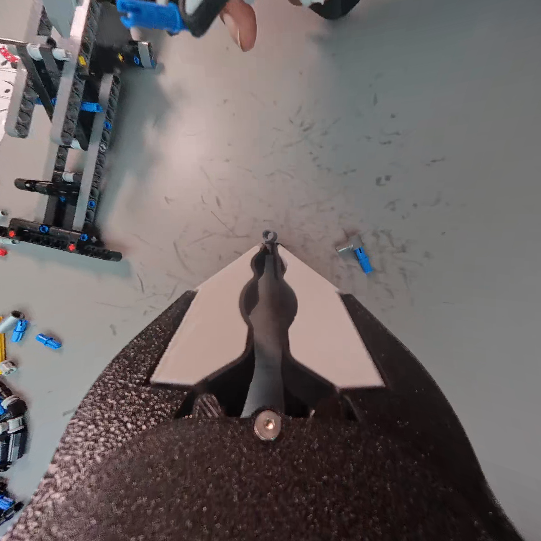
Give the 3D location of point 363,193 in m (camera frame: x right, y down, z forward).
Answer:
(0.061, -0.050, 0.155)

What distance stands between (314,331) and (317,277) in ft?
0.10

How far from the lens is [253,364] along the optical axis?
3.26 inches

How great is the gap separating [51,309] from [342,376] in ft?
0.67

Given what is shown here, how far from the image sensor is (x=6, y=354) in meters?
0.17

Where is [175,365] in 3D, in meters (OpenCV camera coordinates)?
(-0.027, 0.027, 0.068)

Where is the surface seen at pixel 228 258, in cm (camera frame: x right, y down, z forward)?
(-2.8, -0.8, 15.9)

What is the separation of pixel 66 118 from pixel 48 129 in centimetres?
8.0

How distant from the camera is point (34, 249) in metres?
0.18

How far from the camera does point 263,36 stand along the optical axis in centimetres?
18.1

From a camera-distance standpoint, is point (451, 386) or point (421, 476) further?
point (451, 386)

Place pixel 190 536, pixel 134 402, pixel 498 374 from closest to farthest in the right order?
pixel 190 536, pixel 134 402, pixel 498 374

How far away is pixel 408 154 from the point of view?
155mm

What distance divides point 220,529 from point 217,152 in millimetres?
187

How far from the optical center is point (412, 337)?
13.9cm

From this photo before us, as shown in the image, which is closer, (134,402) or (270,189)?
(134,402)

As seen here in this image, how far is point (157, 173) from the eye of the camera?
0.17m

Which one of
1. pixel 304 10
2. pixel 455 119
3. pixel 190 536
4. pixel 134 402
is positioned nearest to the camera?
pixel 190 536

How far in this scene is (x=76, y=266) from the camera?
171 millimetres

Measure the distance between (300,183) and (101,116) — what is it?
0.14 meters

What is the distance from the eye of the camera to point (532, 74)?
0.499 ft

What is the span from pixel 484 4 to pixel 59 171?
1.037ft

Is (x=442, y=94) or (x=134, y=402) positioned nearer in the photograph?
(x=134, y=402)
